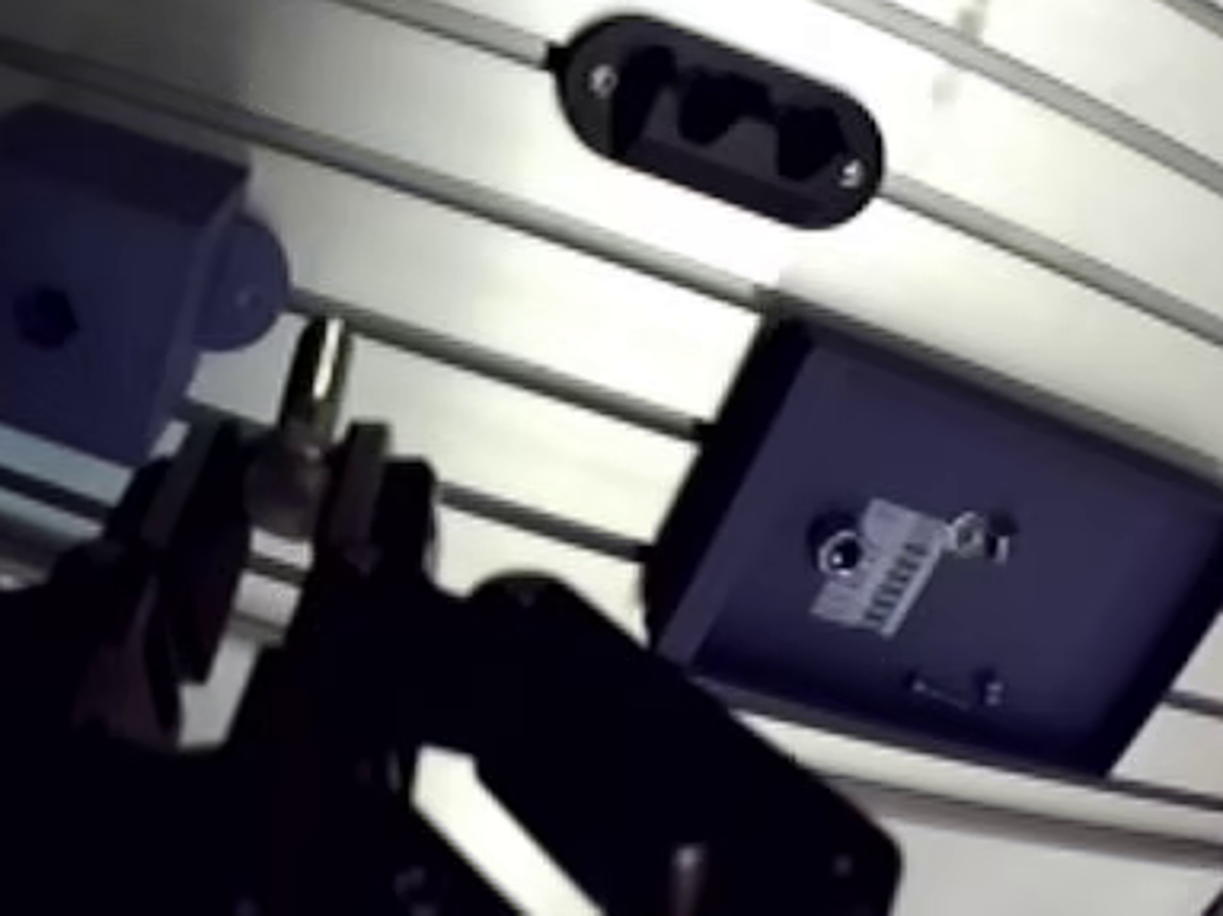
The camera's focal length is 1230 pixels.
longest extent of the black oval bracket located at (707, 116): 0.106 m
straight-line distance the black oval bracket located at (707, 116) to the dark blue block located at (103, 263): 0.169 m
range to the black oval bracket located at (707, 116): 0.335 m
